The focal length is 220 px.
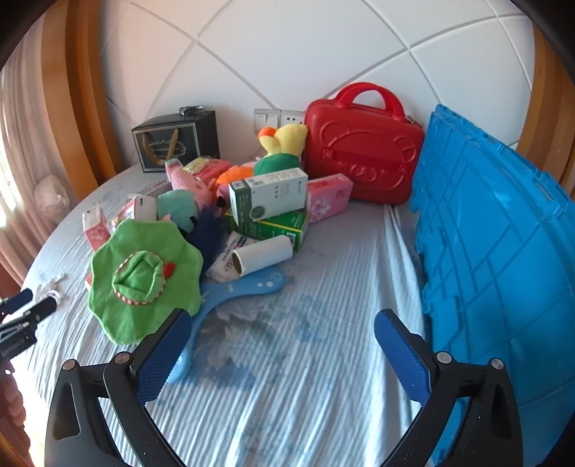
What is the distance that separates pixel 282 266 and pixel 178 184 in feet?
0.932

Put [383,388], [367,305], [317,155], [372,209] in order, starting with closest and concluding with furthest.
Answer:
[383,388] < [367,305] < [317,155] < [372,209]

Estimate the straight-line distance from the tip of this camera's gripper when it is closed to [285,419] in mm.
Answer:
209

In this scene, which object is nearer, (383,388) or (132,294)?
(383,388)

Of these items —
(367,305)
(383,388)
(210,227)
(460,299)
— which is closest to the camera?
(460,299)

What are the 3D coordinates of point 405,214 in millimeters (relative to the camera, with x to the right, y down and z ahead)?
(305, -77, 491)

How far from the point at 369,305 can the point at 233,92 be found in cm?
63.8

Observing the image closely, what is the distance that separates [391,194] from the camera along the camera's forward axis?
19.01 inches

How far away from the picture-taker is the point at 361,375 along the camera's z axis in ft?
0.860

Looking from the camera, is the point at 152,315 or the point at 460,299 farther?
the point at 152,315

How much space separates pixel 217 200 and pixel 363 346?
37.5 cm

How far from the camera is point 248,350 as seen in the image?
28.9cm

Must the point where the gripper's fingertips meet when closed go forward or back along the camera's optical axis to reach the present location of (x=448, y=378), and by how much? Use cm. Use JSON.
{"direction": "back", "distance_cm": 7.7}

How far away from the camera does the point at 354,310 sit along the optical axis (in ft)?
1.099

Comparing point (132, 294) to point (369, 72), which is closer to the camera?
point (132, 294)

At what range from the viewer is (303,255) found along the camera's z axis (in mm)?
412

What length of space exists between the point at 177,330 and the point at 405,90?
665 millimetres

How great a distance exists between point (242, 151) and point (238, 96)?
7.26 inches

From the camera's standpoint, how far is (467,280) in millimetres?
168

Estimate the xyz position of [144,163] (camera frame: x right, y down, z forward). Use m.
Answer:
(-0.476, -0.279, 0.615)

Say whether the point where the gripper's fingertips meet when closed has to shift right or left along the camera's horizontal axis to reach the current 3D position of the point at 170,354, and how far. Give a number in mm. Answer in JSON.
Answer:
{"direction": "left", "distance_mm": 53}

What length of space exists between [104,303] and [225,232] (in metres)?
0.257

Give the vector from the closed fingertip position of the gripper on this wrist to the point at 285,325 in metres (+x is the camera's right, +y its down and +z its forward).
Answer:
(0.001, 0.083, 0.189)

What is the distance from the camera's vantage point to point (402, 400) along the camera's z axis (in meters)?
0.224

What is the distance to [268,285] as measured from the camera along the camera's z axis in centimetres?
35.0

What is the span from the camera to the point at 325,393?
0.247 meters

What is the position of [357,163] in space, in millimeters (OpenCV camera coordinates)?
(164, -180, 448)
